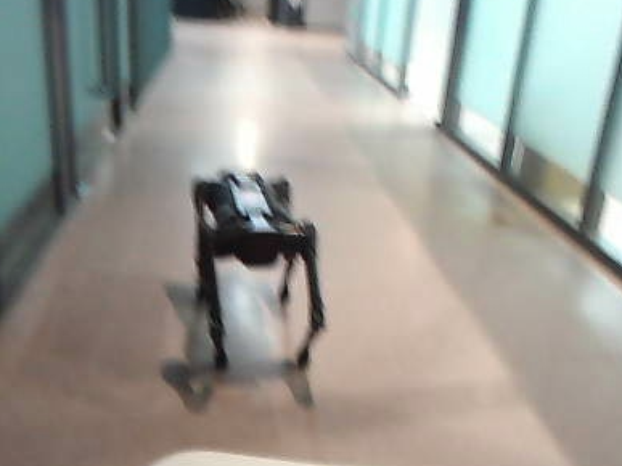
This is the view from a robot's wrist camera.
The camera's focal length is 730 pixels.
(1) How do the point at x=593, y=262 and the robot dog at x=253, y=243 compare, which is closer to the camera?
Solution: The robot dog at x=253, y=243 is closest.
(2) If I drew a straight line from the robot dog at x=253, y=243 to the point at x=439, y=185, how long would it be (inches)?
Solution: Looks like 95.0 inches.
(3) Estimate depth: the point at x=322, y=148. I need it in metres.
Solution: That's 4.883 metres.
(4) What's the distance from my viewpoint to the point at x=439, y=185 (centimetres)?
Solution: I'd estimate 421.3 centimetres.
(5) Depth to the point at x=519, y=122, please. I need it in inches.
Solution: About 166.2 inches.
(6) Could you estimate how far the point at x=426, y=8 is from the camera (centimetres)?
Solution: Close to 600.8 centimetres.
